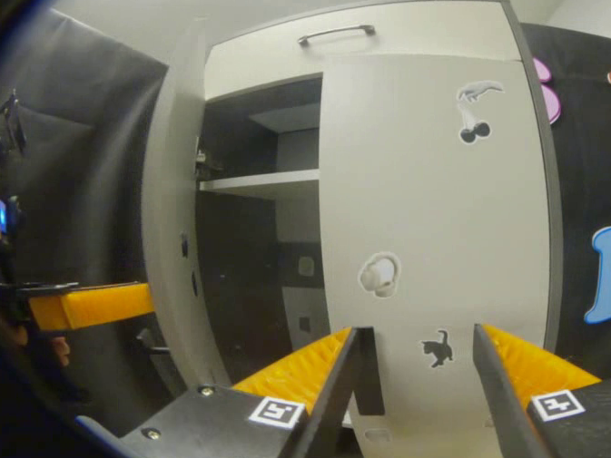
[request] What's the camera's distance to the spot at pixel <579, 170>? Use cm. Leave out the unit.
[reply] 42.8
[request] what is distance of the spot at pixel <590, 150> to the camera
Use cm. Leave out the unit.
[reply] 40.5
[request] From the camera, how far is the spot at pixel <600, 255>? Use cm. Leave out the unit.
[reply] 42.3
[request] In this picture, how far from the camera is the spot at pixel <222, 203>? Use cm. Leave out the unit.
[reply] 51.8
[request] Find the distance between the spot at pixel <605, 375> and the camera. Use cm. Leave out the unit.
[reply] 41.3
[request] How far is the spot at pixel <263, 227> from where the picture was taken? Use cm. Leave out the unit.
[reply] 64.9
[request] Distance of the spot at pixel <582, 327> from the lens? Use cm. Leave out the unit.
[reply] 46.0
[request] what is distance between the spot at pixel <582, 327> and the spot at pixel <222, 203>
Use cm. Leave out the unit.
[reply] 91.0
